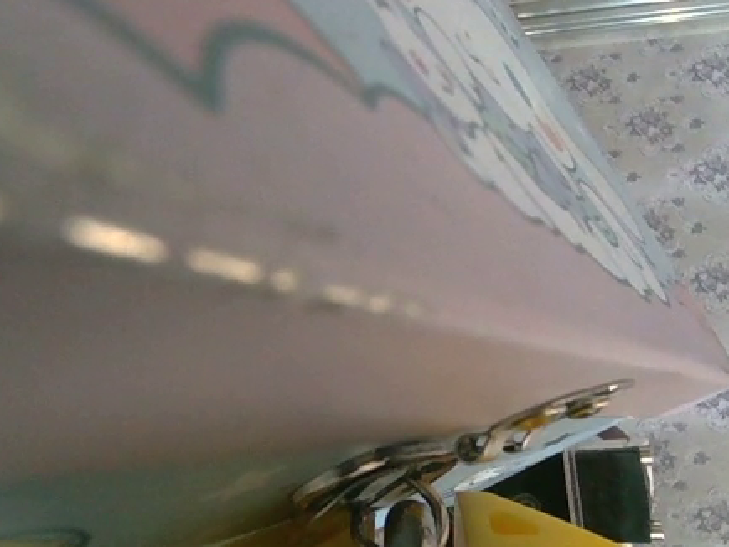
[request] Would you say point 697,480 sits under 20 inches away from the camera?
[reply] No.
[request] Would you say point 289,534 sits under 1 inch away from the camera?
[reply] No.
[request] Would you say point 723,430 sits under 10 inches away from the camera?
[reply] No.
